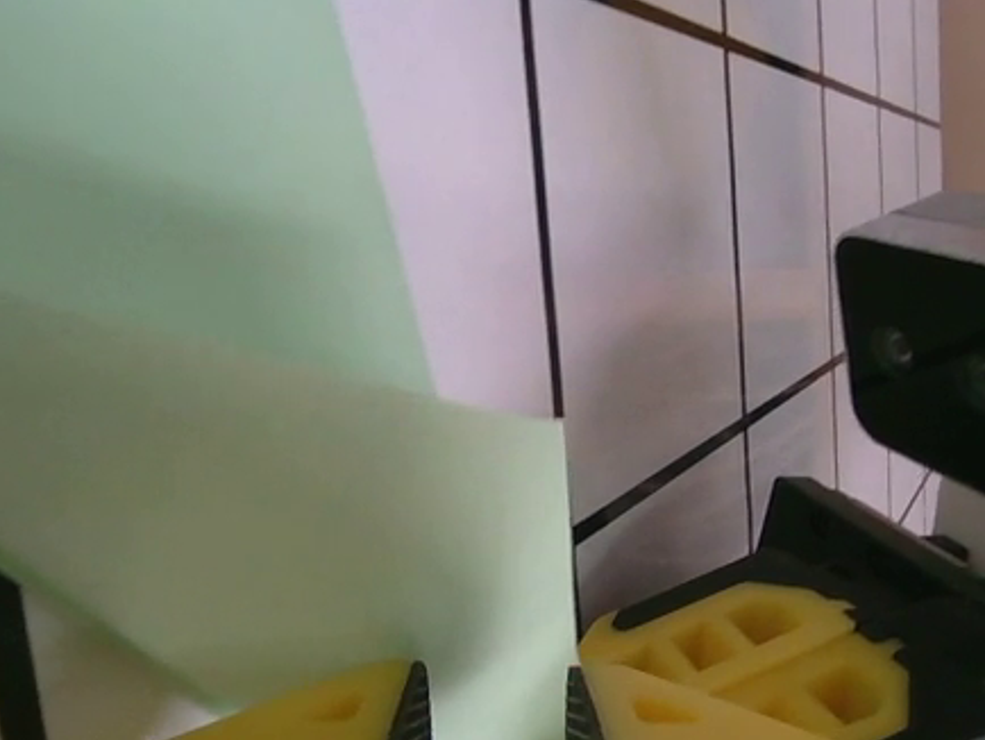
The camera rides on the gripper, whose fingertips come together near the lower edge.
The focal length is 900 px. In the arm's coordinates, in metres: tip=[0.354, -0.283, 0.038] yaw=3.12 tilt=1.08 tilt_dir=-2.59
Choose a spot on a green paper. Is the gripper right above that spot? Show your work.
Green paper: pixel (73, 105)
Spot straight below the gripper: (303, 663)
Error right in the picture ≈ -0.032 m
Error up in the picture ≈ 0.059 m
Picture right, in the arm's axes = (cos(yaw), sin(yaw)) = (cos(3.12), sin(3.12)) = (-1.000, 0.022)
Picture up, in the arm's axes = (-sin(yaw), cos(yaw)) = (-0.022, -1.000)
Move = error right × picture right + error up × picture up = -0.032 × (-1.000, 0.022) + 0.059 × (-0.022, -1.000) = (0.031, -0.060) m
Goal = tip + move = (0.354, -0.283) + (0.031, -0.060) = (0.385, -0.343) m
Length of the move = √(0.031² + (-0.060)²) = 0.068 m
Lined up (within 0.02 m)? 0.068 ≥ 0.02, so no
